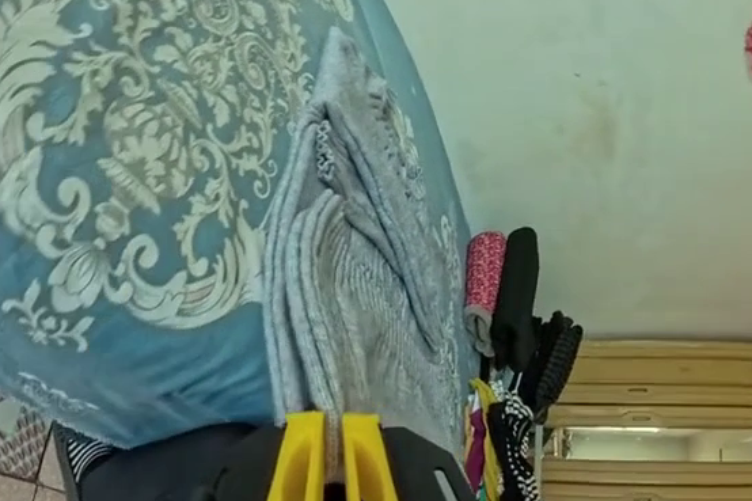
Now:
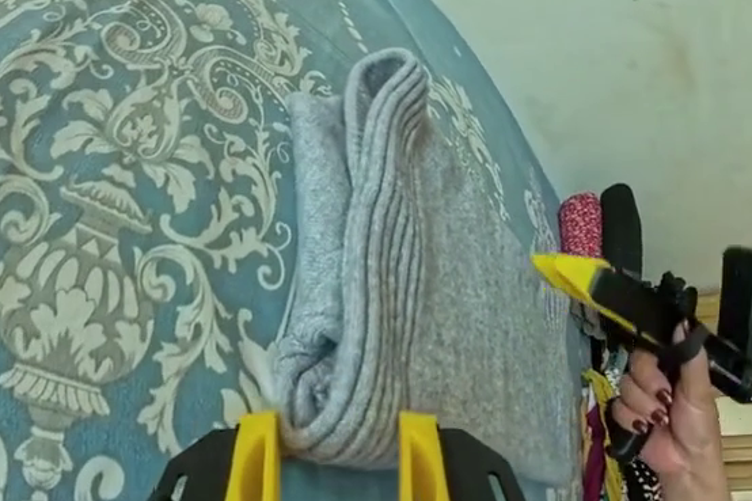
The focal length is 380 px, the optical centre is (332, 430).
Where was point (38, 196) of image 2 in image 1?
[144, 77]
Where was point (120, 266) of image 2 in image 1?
[181, 139]
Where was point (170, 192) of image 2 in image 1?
[215, 112]
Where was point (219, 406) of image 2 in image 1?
[221, 246]
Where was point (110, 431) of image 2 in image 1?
[156, 224]
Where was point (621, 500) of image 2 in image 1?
[497, 489]
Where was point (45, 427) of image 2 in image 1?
[119, 200]
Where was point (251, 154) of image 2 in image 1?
[262, 111]
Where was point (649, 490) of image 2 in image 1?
[523, 482]
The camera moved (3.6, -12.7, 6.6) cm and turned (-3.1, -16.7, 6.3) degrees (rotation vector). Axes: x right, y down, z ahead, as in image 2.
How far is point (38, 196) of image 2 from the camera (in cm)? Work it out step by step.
Same point in image 1: (144, 77)
Lens distortion: too large to triangulate
Estimated depth ≈ 12.4 cm
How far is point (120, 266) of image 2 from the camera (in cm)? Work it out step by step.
Same point in image 1: (181, 139)
Lens distortion: too large to triangulate
Estimated depth ≈ 15.6 cm
